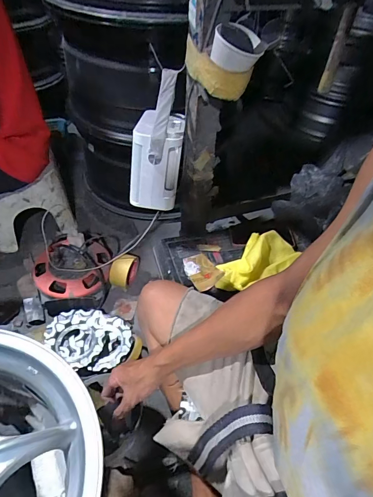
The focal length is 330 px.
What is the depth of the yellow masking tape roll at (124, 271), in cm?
95.2
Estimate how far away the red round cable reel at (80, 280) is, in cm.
90.7
